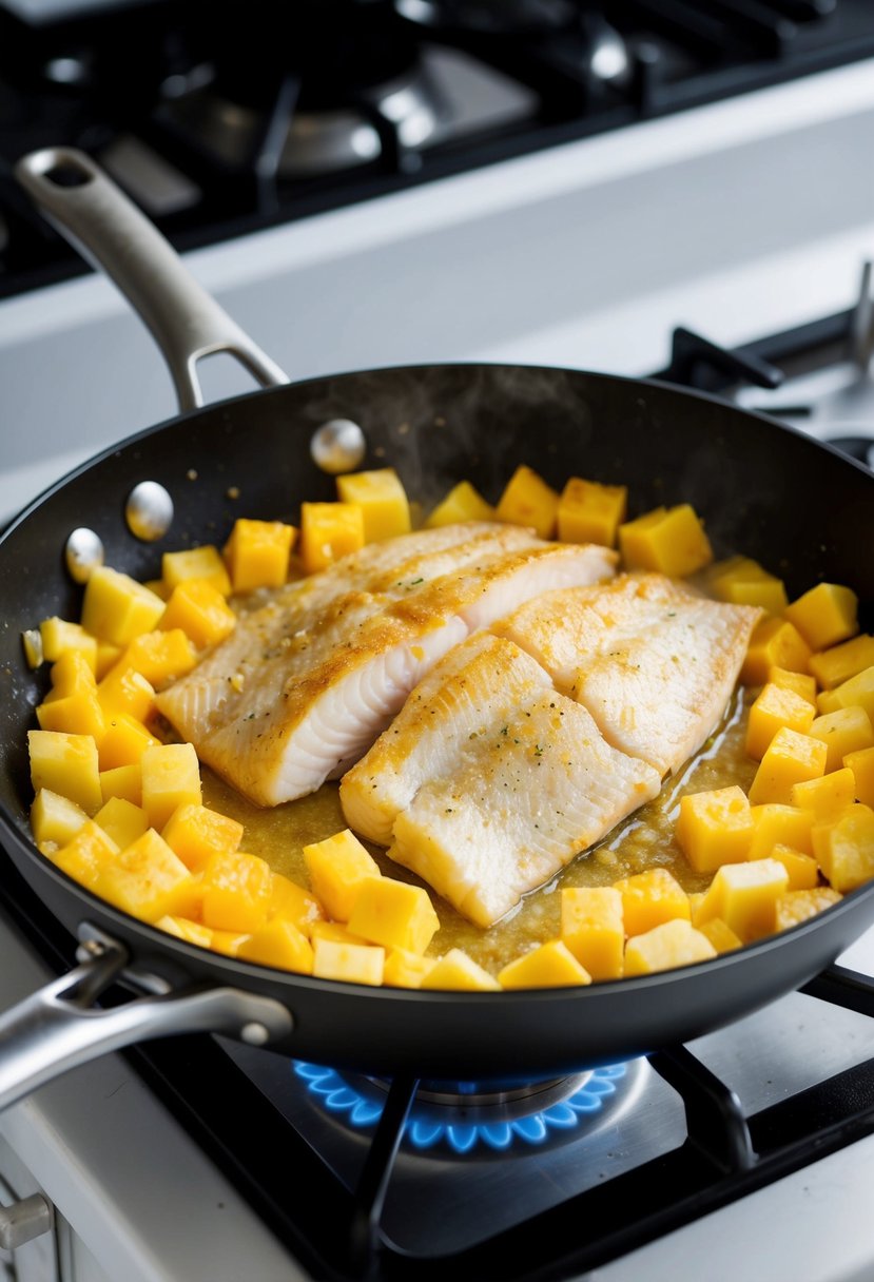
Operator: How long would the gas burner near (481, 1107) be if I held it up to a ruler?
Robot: approx. 9.0cm
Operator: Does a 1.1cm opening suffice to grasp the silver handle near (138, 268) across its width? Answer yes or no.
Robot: no
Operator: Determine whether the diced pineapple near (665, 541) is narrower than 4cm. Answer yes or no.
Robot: yes
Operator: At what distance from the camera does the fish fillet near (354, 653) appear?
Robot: approx. 76.9cm
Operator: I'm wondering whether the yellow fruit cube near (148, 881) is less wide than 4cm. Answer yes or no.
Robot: yes
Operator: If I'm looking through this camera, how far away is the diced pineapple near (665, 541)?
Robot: approx. 84.3cm
